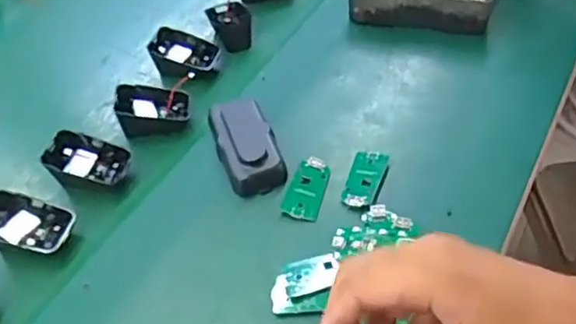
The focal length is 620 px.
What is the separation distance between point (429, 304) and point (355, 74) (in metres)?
0.416

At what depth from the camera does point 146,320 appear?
0.485 metres

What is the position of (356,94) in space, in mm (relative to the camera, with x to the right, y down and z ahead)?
(72, -70, 631)

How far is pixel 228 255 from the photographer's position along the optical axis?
1.686 feet

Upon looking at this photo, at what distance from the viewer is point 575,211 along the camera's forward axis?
1.294m

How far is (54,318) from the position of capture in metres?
0.490

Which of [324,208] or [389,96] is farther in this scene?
[389,96]

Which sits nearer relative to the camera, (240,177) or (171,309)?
(171,309)

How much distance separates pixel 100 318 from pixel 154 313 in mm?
39

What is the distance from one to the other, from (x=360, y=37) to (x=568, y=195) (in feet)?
2.673

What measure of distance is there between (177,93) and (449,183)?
28.5cm

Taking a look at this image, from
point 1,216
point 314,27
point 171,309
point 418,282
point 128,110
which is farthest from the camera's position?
point 314,27

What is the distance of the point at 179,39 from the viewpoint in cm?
68.3

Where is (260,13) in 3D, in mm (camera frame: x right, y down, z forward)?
(-31, -179, 746)

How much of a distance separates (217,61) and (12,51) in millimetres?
385

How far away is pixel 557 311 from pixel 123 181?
43.3 cm

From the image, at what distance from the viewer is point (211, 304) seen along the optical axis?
483 mm

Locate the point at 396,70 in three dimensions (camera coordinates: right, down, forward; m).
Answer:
(0.118, -0.099, 0.656)

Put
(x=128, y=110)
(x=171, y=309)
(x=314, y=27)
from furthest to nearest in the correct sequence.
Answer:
1. (x=314, y=27)
2. (x=128, y=110)
3. (x=171, y=309)

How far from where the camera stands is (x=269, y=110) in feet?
1.964

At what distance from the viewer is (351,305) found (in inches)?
11.25

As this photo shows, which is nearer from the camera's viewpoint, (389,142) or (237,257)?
(237,257)

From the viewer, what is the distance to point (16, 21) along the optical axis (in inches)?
36.05
